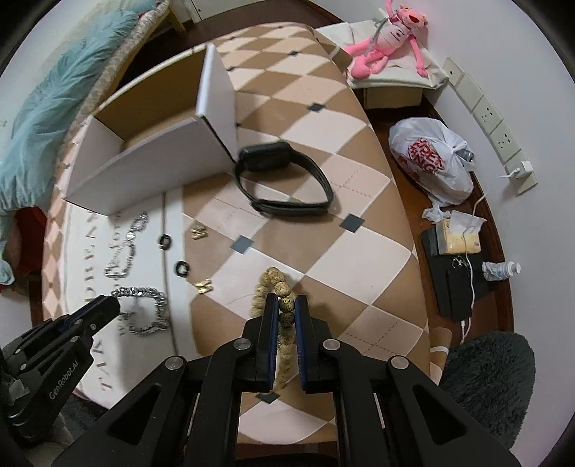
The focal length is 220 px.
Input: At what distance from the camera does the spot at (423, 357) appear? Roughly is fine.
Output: Approximately 13 cm.
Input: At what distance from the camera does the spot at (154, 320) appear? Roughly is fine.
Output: Approximately 17 cm.
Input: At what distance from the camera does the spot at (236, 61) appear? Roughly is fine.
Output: Approximately 22 cm.
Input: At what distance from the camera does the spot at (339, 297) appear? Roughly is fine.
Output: Approximately 15 cm.
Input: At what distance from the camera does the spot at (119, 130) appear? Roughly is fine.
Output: Approximately 20 cm.
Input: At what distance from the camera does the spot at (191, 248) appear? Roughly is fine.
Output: Approximately 17 cm.
